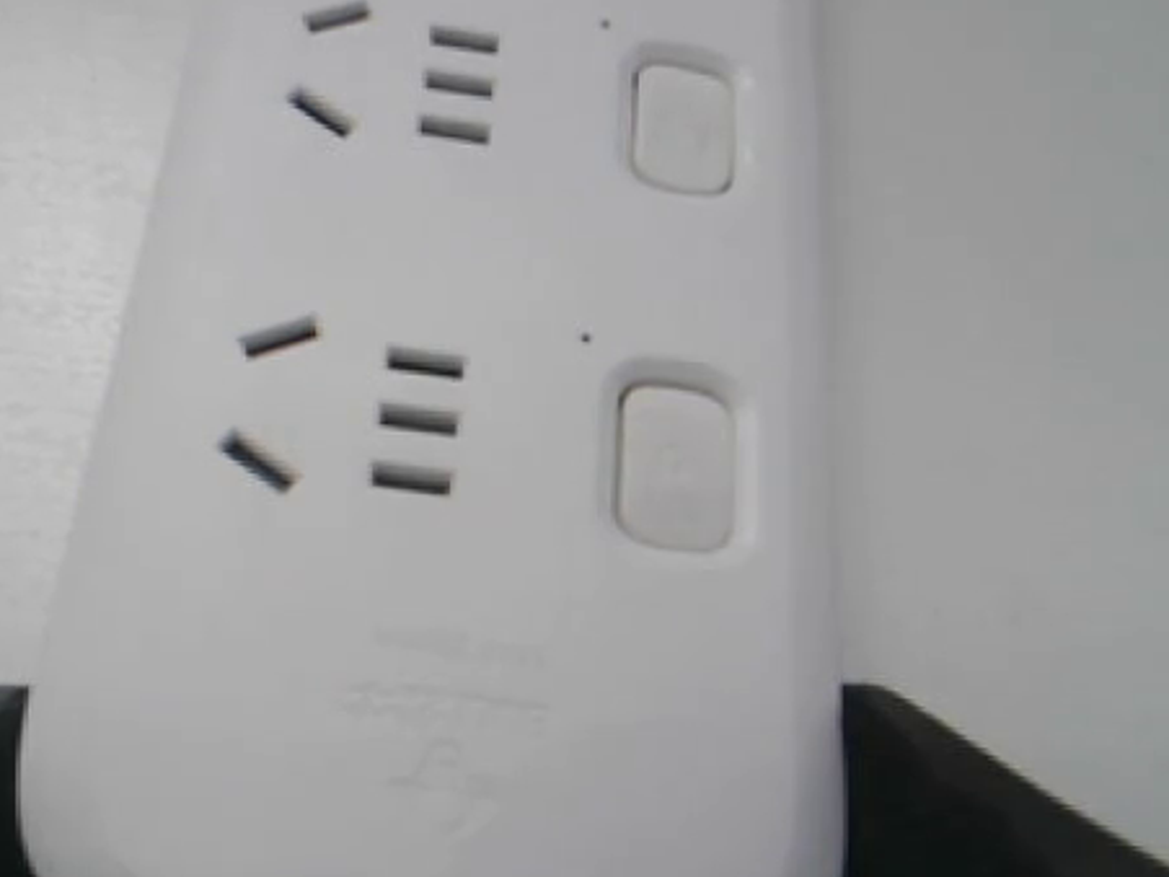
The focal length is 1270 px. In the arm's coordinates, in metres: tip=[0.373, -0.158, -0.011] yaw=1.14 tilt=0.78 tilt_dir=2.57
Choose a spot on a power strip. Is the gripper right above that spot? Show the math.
Power strip: at (430, 578)
Spot straight below the gripper: (442, 830)
Offset right in the image ≈ -0.004 m
Offset up in the image ≈ 0.018 m
Image right, in the arm's axes = (cos(yaw), sin(yaw)) = (cos(1.14), sin(1.14)) = (0.418, 0.909)
Image up, in the arm's axes = (-sin(yaw), cos(yaw)) = (-0.909, 0.418)
Move = offset right × image right + offset up × image up = -0.004 × (0.418, 0.909) + 0.018 × (-0.909, 0.418) = (-0.018, 0.004) m
New position = tip + move = (0.373, -0.158) + (-0.018, 0.004) = (0.355, -0.154) m
Length of the move = √((-0.018)² + 0.004²) = 0.018 m
Lined up (within 0.02 m)? 0.018 < 0.02, so yes
